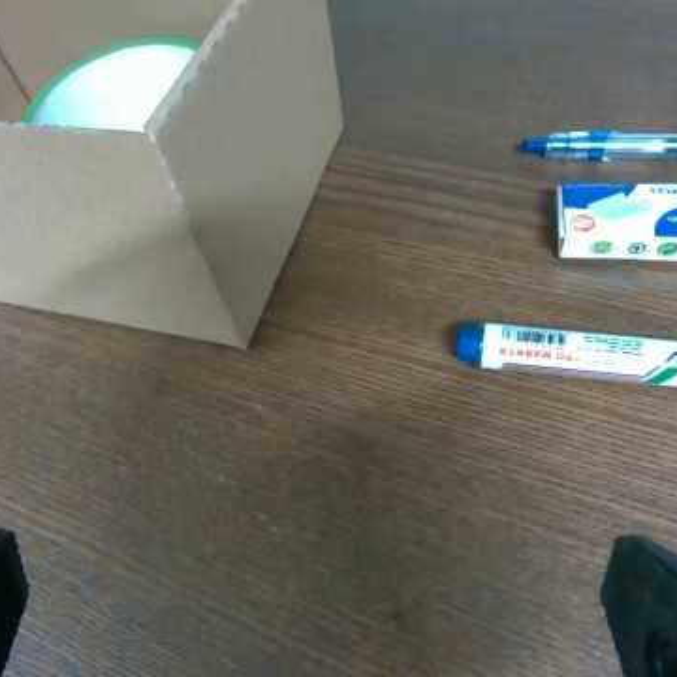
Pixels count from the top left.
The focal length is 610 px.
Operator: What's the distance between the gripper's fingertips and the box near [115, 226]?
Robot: 0.133 m
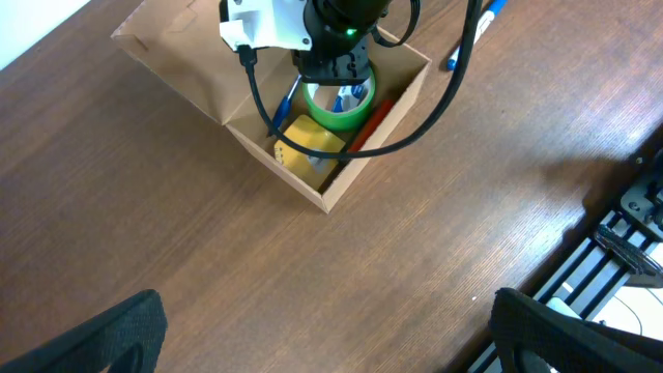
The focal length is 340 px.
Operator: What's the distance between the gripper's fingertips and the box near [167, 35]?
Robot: 0.388 m
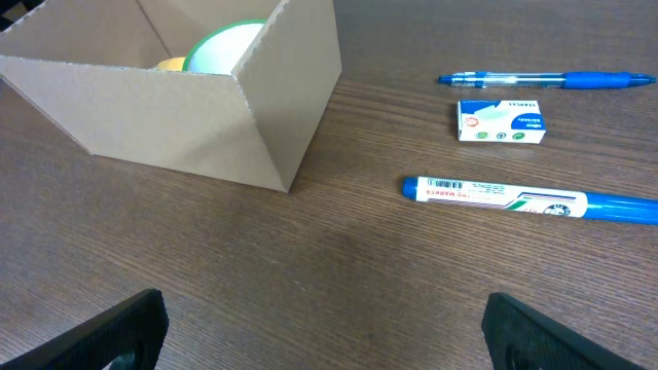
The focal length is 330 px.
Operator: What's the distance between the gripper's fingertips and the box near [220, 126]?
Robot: 0.132 m
